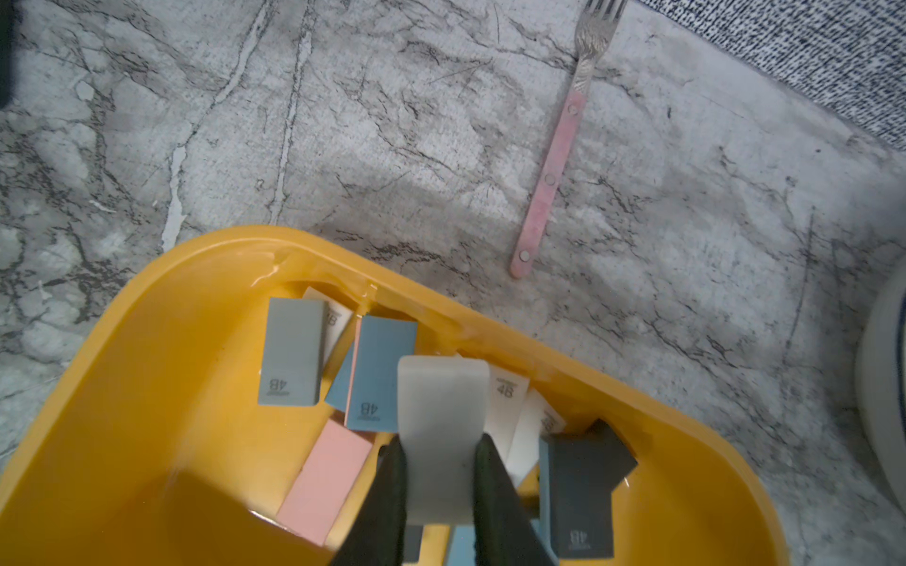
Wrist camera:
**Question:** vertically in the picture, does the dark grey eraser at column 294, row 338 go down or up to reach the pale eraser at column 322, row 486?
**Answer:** down

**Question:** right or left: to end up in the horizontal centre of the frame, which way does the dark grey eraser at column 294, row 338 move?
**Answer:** right

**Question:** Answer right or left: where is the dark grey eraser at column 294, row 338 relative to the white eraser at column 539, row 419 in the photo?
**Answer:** left

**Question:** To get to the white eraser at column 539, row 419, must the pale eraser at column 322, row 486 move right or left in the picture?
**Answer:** right

